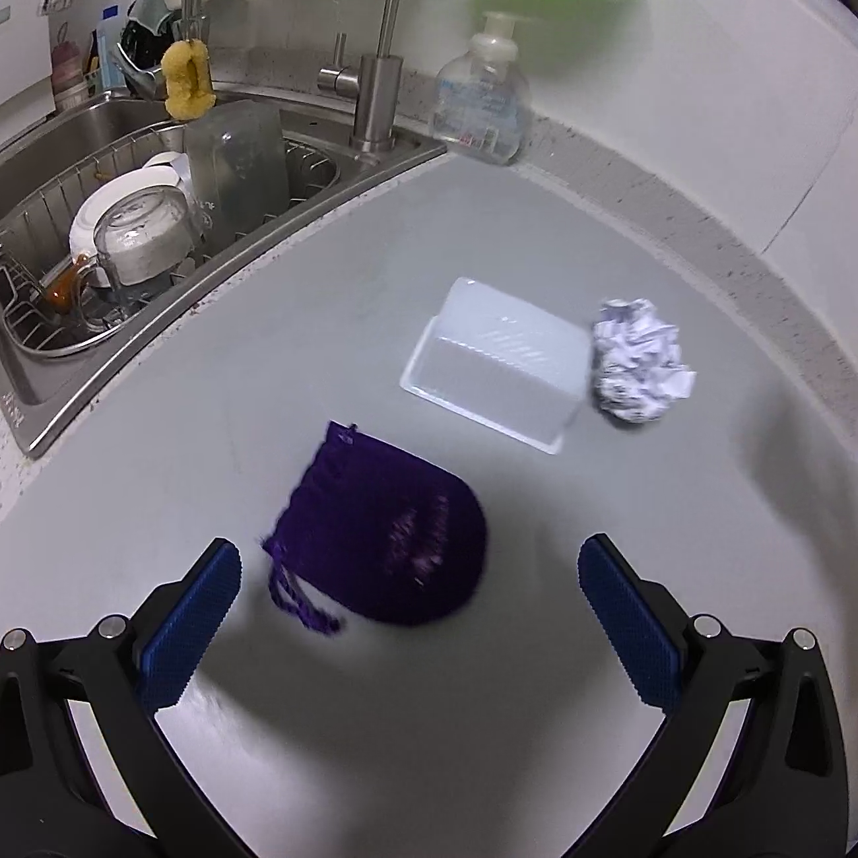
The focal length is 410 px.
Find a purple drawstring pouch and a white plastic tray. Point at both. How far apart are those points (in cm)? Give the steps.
Purple drawstring pouch: pixel (387, 540), depth ≈ 13.8 cm
White plastic tray: pixel (499, 363), depth ≈ 15.2 cm
Gap in the image plane ≈ 7.7 cm
Depth gap = 15.2 − 13.8 = 1.4 cm
Distance = √(gap in the image plane² + depth gap²) = √(7.7² + 1.4²) = 7.8 cm
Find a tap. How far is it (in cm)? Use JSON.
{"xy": [377, 86], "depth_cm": 24.4}
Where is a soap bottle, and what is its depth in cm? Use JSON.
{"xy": [486, 92], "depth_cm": 25.5}
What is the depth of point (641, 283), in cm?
26.0
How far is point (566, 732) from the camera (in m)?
0.117
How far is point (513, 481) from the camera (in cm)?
16.7
